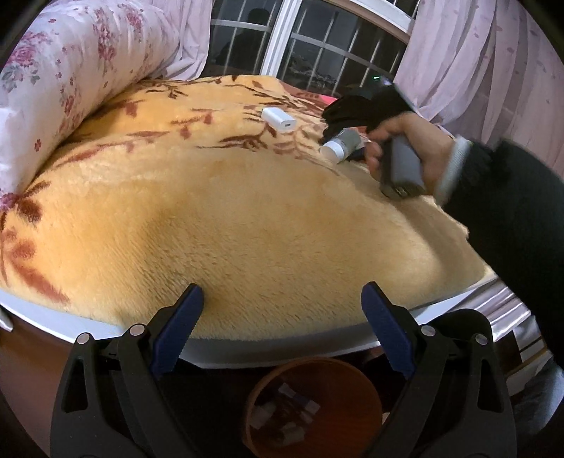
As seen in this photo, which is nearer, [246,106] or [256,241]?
[256,241]

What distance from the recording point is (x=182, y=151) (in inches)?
7.33

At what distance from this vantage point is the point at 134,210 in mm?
110

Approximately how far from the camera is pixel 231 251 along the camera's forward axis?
0.12 m

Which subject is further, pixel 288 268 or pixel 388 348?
pixel 288 268

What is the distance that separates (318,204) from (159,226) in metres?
0.12

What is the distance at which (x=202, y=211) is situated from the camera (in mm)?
130

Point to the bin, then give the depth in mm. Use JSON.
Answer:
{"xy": [314, 405], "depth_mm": 367}

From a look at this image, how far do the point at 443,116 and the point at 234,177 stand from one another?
955 mm

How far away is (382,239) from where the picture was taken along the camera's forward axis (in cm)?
16.4

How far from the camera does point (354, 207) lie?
0.602 feet

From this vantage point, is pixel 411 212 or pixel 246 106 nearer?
pixel 411 212

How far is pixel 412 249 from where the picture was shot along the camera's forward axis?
170mm

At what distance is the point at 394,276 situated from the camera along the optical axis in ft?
0.50

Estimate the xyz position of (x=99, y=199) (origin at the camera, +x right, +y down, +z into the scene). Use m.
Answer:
(-0.121, -0.019, 0.103)

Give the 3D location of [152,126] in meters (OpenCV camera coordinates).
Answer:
(-0.182, -0.142, 0.235)

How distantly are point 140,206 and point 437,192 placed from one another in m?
0.22

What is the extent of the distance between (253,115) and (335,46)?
0.61 meters
